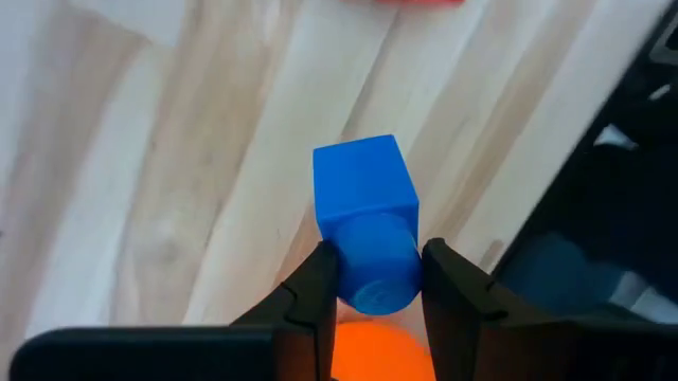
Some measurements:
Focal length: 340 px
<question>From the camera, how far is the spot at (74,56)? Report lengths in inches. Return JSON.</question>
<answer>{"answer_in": 5.1}</answer>
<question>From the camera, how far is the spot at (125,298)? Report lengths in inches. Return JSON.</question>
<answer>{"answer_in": 7.2}</answer>
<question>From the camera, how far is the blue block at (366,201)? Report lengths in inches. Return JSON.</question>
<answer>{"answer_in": 4.0}</answer>
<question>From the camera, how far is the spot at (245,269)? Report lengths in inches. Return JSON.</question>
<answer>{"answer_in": 7.9}</answer>
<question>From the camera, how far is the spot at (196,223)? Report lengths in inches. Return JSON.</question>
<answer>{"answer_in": 7.0}</answer>
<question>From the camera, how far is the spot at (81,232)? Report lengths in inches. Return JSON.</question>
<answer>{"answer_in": 6.3}</answer>
